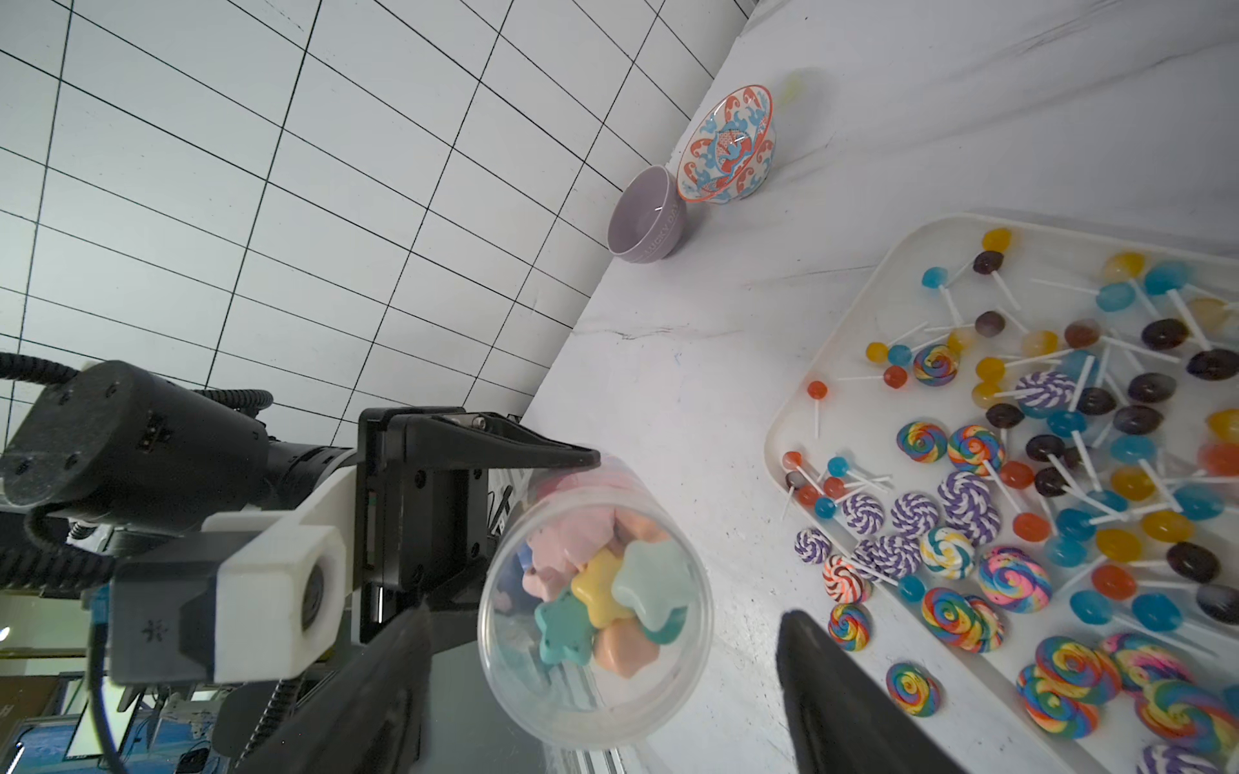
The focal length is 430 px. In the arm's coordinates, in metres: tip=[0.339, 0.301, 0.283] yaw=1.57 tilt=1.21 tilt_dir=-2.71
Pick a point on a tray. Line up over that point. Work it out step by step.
Tray: pixel (866, 409)
Going straight down, the gripper lands at: (708, 642)
Gap right in the picture ≈ 0.000 m
Gap up in the picture ≈ 0.150 m
Picture right, in the arm's axes = (cos(yaw), sin(yaw)) = (cos(1.57), sin(1.57)) = (0.001, 1.000)
Picture up, in the arm's axes = (-sin(yaw), cos(yaw)) = (-1.000, 0.001)
Move = gap right · picture right + gap up · picture up = 0.000 · (0.001, 1.000) + 0.150 · (-1.000, 0.001) = (-0.150, 0.000) m
Target = tip + move = (0.339, 0.301) + (-0.150, 0.000) = (0.189, 0.301) m
Length of the move = √((-0.150)² + 0.000²) = 0.150 m
Lined up before the move (within 0.02 m)? 0.150 ≥ 0.02, so no
